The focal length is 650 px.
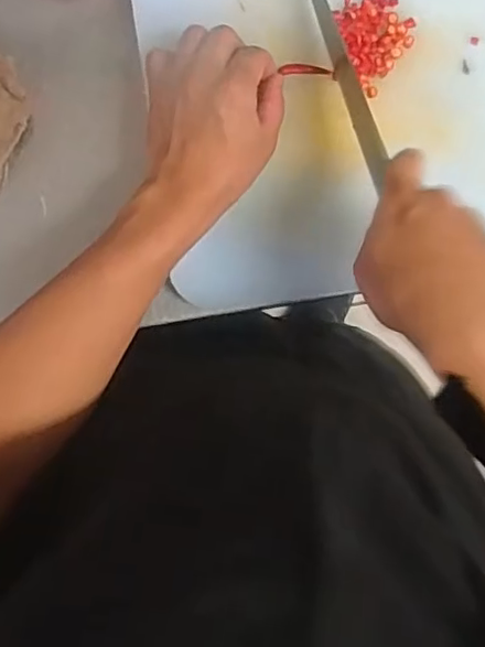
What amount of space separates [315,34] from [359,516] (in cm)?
35.7

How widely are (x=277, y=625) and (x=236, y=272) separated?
33.3cm

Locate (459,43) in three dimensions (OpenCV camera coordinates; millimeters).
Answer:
(170, -220, 480)

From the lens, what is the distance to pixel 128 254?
411 millimetres

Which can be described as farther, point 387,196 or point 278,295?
point 278,295

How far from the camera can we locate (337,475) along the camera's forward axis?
0.306m

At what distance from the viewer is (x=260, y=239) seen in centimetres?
51.6

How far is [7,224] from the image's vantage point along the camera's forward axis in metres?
0.513

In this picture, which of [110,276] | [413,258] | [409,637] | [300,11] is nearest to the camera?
[409,637]

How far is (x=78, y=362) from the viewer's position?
1.291 feet

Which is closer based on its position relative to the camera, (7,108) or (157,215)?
(157,215)

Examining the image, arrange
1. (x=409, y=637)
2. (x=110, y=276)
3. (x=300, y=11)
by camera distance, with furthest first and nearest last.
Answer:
(x=300, y=11) > (x=110, y=276) > (x=409, y=637)

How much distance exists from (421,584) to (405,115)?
0.360 meters

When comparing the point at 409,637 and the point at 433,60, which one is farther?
the point at 433,60

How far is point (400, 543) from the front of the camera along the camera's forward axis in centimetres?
27.3

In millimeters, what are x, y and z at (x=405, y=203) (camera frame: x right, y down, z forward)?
(99, -74, 386)

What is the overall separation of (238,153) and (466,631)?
0.296 m

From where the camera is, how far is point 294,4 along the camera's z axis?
468 mm

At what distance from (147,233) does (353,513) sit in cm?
21.9

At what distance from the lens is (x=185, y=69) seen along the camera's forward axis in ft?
1.372

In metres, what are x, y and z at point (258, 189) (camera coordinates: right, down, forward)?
(0.013, -0.108, 0.509)

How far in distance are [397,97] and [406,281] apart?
0.200m

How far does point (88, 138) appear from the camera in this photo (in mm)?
515
